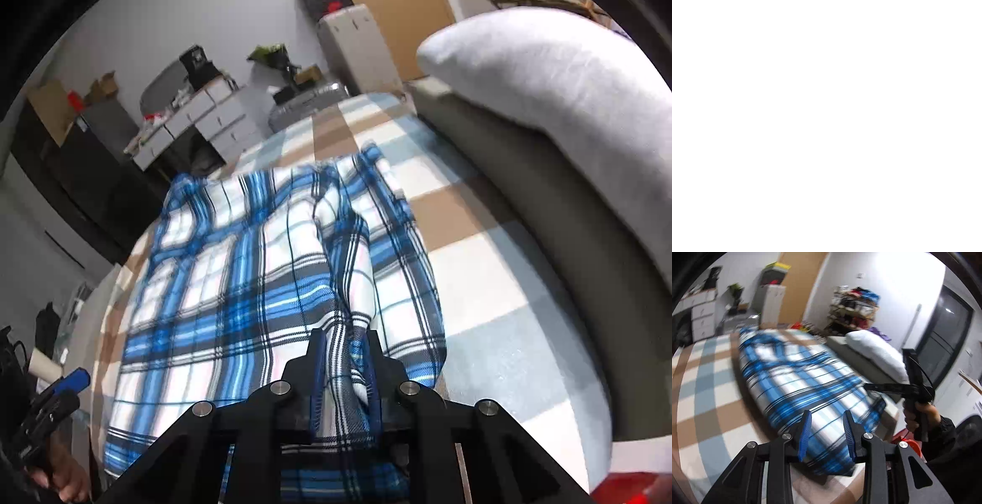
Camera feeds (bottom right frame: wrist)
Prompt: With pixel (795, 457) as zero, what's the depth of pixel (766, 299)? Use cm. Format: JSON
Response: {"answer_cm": 96.7}

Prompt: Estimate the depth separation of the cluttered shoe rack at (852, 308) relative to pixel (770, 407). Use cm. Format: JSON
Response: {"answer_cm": 102.5}

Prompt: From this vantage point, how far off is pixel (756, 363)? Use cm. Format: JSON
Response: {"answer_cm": 20.2}

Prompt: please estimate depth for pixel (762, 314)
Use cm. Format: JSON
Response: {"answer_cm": 115.7}

